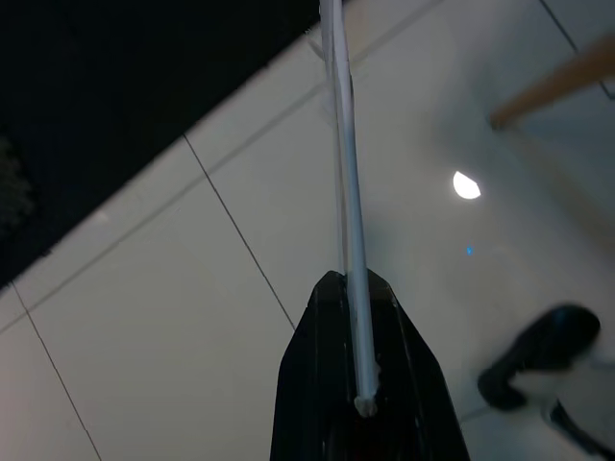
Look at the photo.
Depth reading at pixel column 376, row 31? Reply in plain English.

Pixel column 376, row 31 appears at a camera distance of 627 mm.

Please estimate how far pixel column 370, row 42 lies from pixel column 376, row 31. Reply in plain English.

Measured point to point, pixel column 370, row 42 and pixel column 376, row 31 are 20 mm apart.

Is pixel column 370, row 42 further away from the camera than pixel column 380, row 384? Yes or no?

Yes

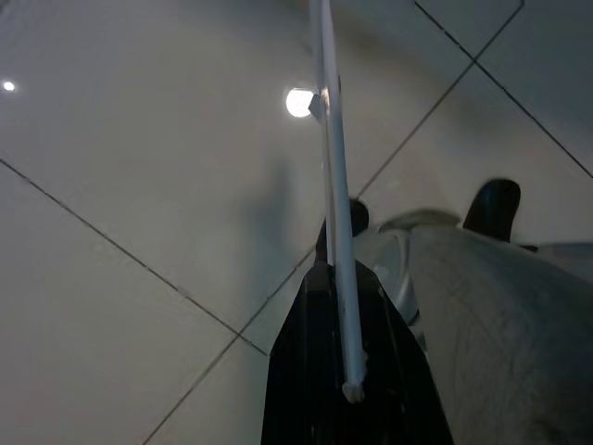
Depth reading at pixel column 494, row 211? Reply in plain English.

Pixel column 494, row 211 appears at a camera distance of 635 mm.

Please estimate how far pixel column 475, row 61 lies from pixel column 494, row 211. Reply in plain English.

Measured point to point, pixel column 475, row 61 and pixel column 494, row 211 are 244 mm apart.

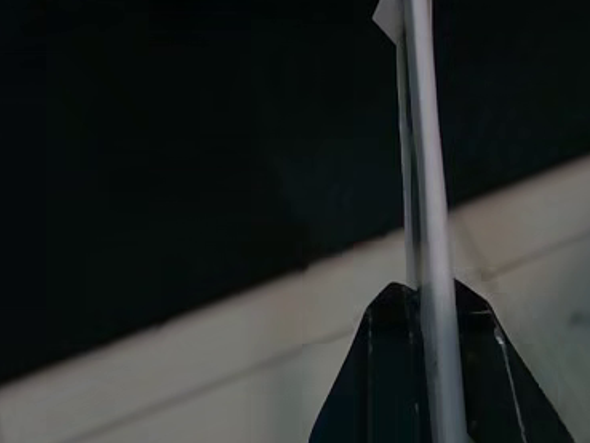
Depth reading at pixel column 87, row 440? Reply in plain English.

Pixel column 87, row 440 appears at a camera distance of 720 mm.

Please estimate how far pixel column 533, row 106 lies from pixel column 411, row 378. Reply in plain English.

Measured point to point, pixel column 533, row 106 and pixel column 411, row 378 are 857 mm apart.

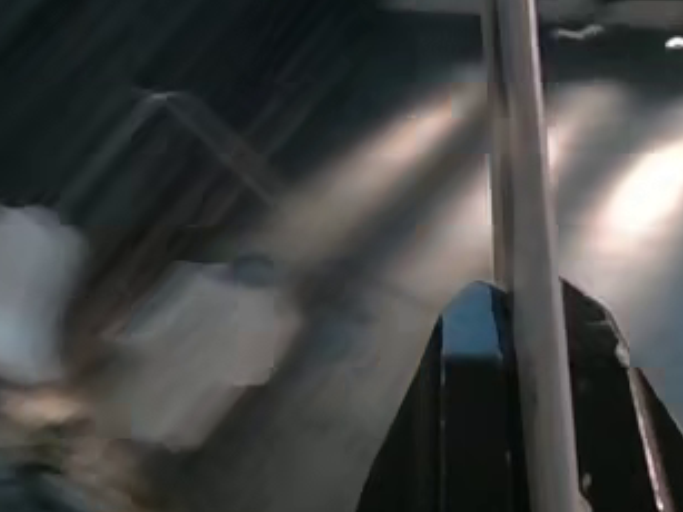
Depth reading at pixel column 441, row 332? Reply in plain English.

Pixel column 441, row 332 appears at a camera distance of 84 mm.

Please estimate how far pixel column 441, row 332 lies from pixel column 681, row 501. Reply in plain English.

Measured point to point, pixel column 441, row 332 and pixel column 681, row 501 are 25 mm apart.

